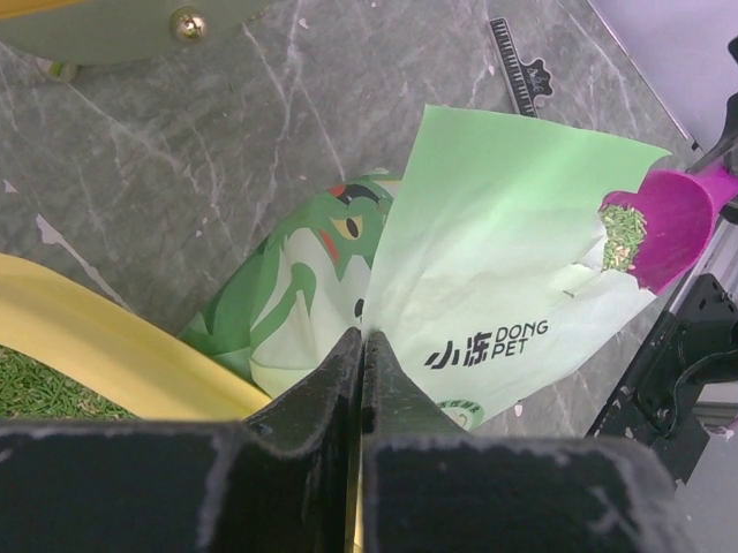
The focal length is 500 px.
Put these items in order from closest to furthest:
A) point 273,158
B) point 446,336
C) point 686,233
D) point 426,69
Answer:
point 446,336, point 686,233, point 273,158, point 426,69

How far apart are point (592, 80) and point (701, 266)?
254 mm

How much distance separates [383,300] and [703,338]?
494 millimetres

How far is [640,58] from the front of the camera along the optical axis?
63.7 cm

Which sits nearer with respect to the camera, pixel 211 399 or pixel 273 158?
pixel 211 399

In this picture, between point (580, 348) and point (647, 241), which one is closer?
point (580, 348)

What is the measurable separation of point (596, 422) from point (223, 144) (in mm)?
418

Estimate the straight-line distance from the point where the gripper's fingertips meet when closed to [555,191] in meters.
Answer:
0.079

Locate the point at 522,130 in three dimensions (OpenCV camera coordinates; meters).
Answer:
(0.045, -0.043, 0.144)

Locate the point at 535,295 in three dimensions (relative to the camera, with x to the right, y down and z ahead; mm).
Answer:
(65, 7, 190)

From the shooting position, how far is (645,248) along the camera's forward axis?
0.265 meters

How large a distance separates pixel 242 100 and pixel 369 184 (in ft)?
0.507

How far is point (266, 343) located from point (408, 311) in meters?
0.126

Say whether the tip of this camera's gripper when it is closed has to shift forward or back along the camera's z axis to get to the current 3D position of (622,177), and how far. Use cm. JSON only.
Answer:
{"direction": "forward", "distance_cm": 2.4}

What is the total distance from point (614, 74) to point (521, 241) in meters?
0.525

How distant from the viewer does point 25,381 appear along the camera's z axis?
0.978ft

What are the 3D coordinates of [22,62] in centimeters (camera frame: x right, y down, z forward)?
(-23.4, -14.4, 34.2)

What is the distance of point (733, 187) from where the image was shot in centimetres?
27.4

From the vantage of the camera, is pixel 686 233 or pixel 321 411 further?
pixel 686 233

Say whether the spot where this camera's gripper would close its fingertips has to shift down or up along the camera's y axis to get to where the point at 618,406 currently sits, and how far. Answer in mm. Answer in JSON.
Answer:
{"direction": "down", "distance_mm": 110}

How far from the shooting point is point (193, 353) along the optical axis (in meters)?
0.264

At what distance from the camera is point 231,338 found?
0.944 ft

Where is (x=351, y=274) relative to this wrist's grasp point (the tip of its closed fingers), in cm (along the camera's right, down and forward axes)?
(-0.9, -1.9, 11.4)

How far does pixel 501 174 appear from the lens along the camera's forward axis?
147mm

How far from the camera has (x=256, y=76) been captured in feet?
1.327

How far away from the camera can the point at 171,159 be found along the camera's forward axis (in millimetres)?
367

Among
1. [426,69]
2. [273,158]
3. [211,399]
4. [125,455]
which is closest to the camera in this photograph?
[125,455]
